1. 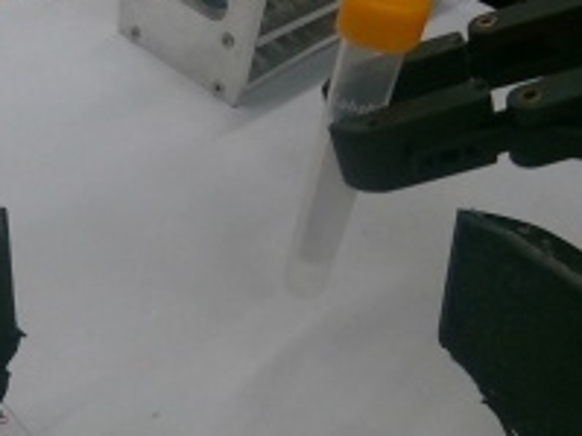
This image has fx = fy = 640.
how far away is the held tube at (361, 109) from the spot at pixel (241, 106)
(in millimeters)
As the crow flies, the spot at pixel (241, 106) to the held tube at (361, 109) is 199 millimeters.
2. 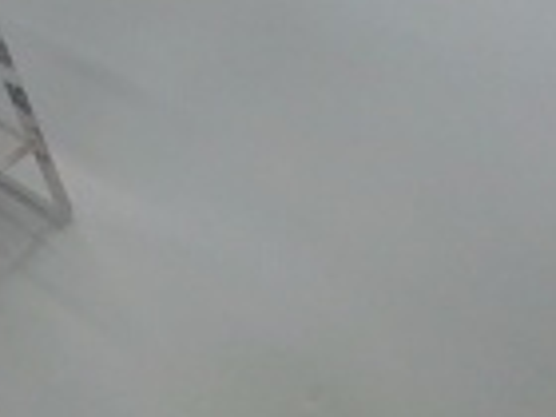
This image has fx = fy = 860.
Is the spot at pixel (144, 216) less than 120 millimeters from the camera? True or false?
false
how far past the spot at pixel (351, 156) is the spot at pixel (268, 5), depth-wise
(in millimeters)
The range offset of the spot at pixel (268, 5) beyond the spot at pixel (351, 156) is 48 millimeters.
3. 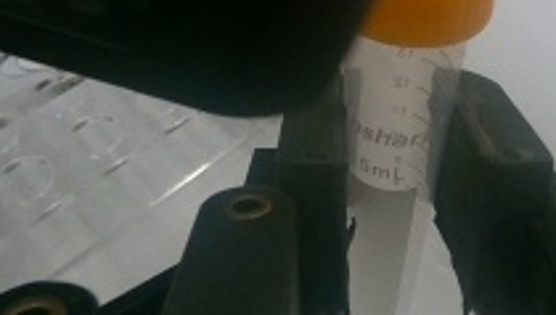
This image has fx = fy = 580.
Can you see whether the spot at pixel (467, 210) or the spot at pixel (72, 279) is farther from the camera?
Comparing how far the spot at pixel (467, 210) and the spot at pixel (72, 279) are from the camera, the farther is the spot at pixel (72, 279).
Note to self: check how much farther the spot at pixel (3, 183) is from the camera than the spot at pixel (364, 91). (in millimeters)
The extra depth of the spot at pixel (3, 183) over the spot at pixel (364, 91) is 99 millimeters.
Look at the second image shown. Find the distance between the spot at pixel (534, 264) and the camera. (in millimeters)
Looking through the camera, the spot at pixel (534, 264) is about 209 millimeters away.
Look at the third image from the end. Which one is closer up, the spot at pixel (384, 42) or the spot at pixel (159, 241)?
From the camera's viewpoint, the closer of the spot at pixel (384, 42) and the spot at pixel (159, 241) is the spot at pixel (384, 42).
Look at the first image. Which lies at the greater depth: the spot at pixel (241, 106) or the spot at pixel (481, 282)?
Comparing how far the spot at pixel (241, 106) and the spot at pixel (481, 282) are from the camera, the farther is the spot at pixel (241, 106).
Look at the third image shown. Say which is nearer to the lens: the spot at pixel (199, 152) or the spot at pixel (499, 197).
Out of the spot at pixel (199, 152) and the spot at pixel (499, 197), closest to the camera is the spot at pixel (499, 197).
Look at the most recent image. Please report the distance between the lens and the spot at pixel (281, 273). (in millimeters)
The distance between the camera and the spot at pixel (281, 273) comes out to 63 millimeters.
